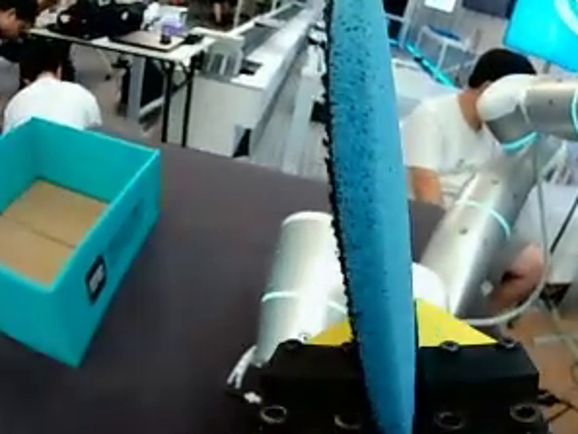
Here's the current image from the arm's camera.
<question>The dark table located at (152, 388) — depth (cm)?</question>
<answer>48.0 cm or so.</answer>
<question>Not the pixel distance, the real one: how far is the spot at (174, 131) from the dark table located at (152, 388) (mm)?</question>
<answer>About 2255 mm.</answer>
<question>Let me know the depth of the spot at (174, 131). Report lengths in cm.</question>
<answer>Close to 253.7 cm.</answer>
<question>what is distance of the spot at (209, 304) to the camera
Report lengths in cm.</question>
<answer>Roughly 62.7 cm from the viewpoint.</answer>
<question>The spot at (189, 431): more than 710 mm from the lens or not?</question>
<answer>No</answer>
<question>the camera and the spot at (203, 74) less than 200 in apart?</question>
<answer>Yes</answer>
